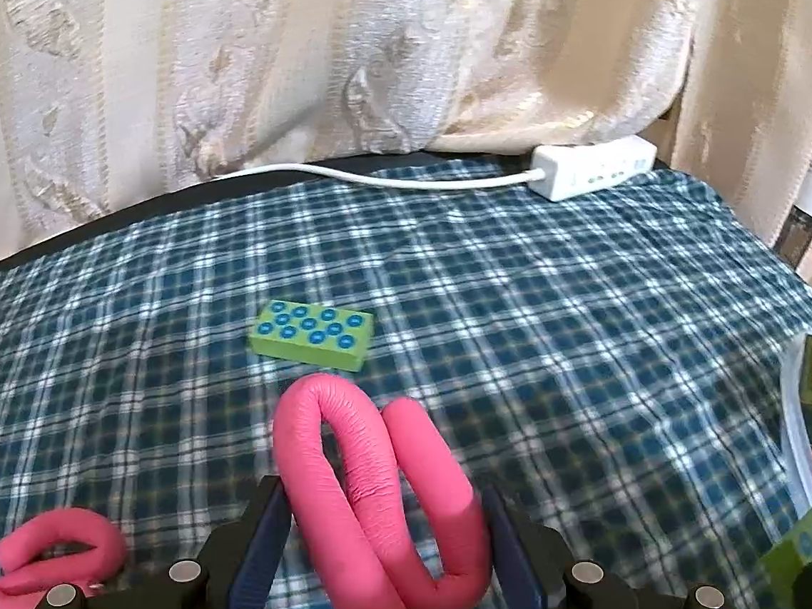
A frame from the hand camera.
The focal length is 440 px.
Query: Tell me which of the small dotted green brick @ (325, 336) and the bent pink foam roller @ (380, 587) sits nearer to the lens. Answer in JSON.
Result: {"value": "bent pink foam roller"}
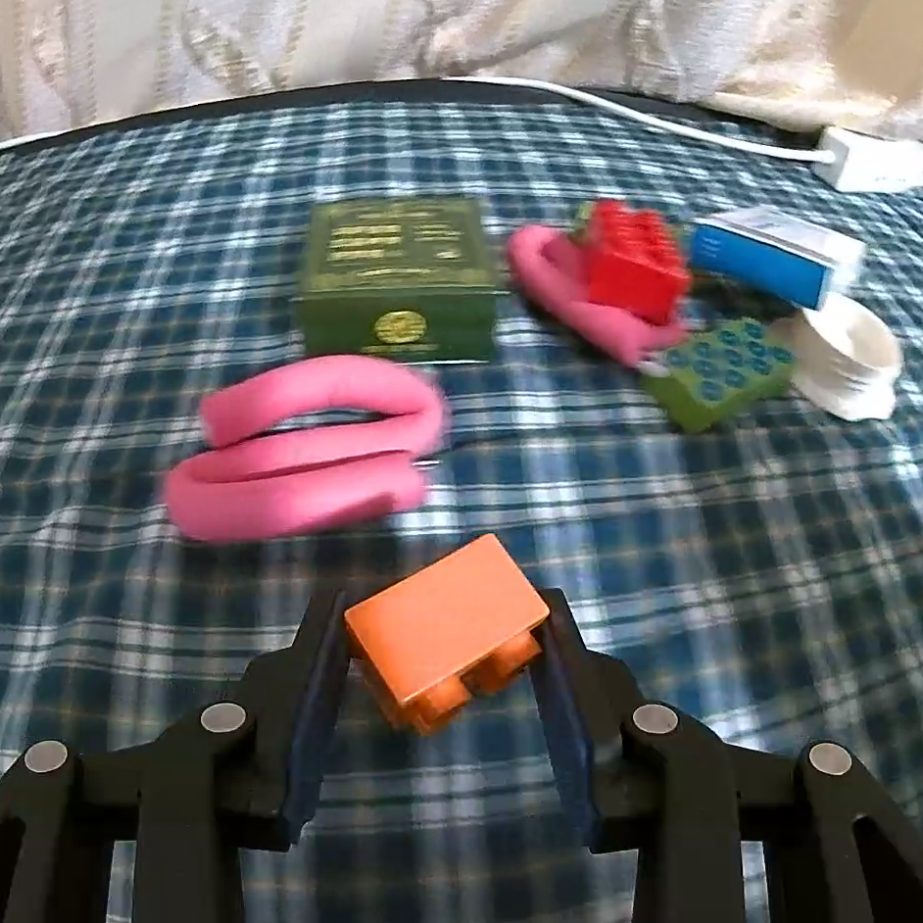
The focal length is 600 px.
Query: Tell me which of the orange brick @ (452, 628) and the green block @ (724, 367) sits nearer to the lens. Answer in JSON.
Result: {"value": "orange brick"}
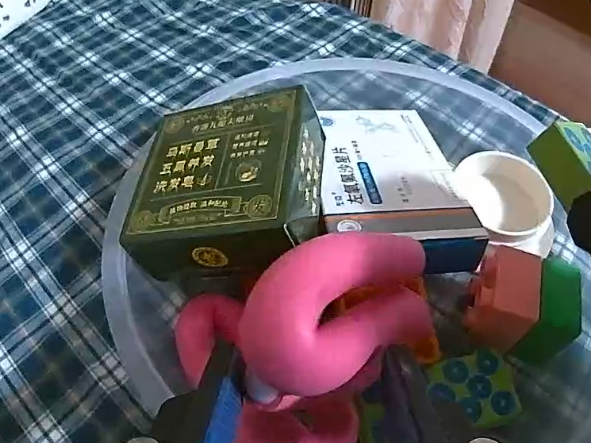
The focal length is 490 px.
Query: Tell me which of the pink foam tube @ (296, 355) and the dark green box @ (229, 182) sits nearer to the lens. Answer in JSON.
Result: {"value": "pink foam tube"}
